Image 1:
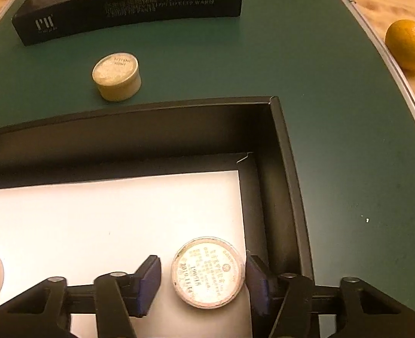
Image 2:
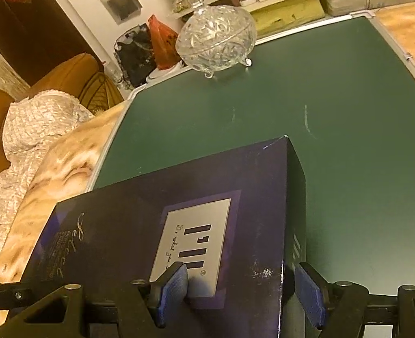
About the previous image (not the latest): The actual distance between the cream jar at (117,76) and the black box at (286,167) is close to 0.160 m.
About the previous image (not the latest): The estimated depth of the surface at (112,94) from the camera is 0.231 m.
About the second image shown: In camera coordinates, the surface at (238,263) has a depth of 0.141 m.
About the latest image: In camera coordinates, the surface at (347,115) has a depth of 0.344 m.
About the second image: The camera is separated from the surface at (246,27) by 0.490 m.
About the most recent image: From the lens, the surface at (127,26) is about 2.020 m away.
